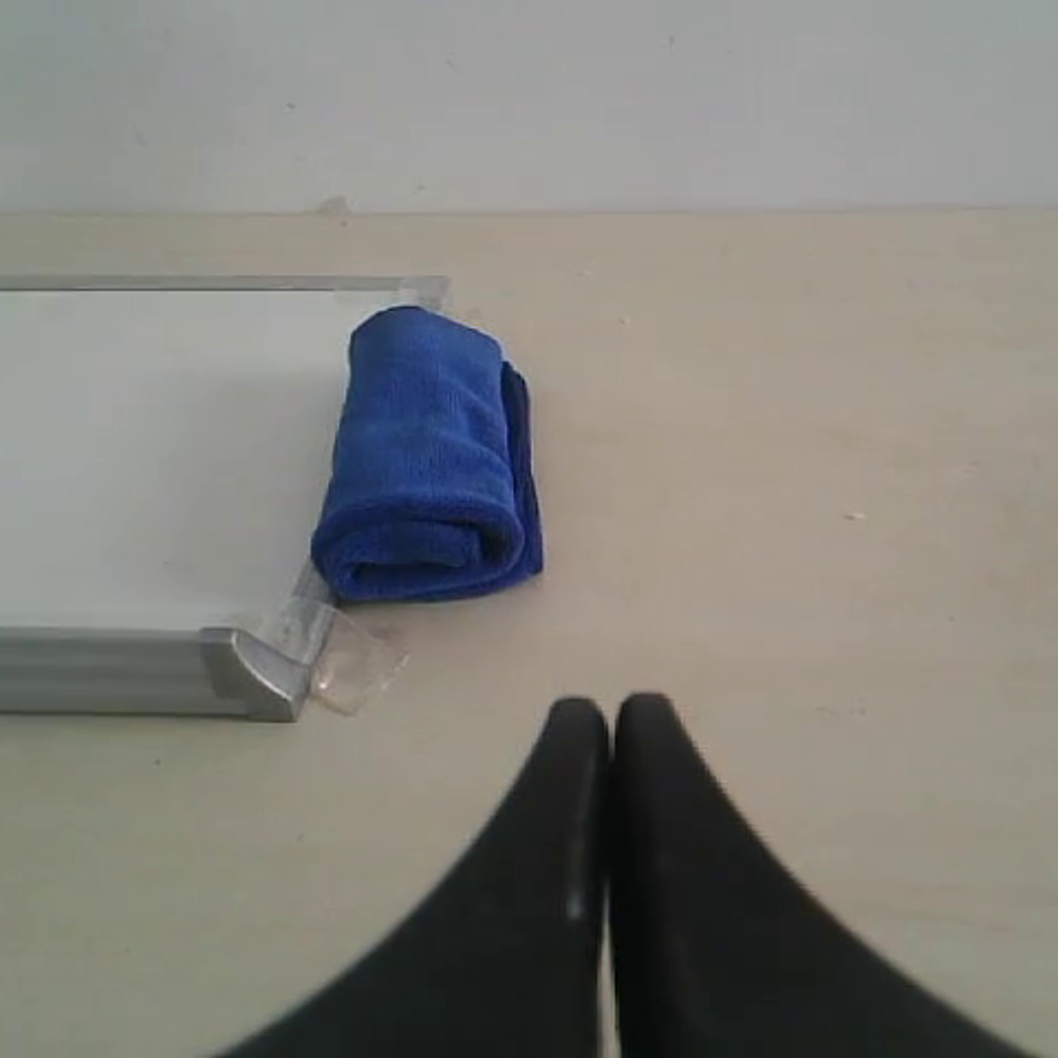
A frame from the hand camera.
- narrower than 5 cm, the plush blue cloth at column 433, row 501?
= no
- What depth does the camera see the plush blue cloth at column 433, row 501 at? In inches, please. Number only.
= 14.5
